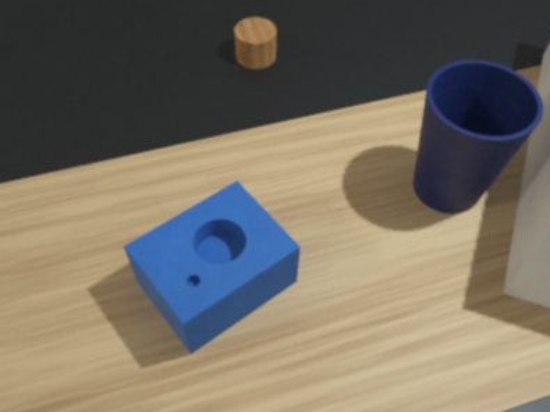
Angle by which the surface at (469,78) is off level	83°
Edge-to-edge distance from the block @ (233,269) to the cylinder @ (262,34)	152 mm
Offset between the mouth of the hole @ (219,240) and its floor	15 mm
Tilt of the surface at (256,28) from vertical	90°
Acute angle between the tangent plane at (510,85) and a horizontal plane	83°
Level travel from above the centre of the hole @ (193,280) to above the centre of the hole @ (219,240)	29 mm
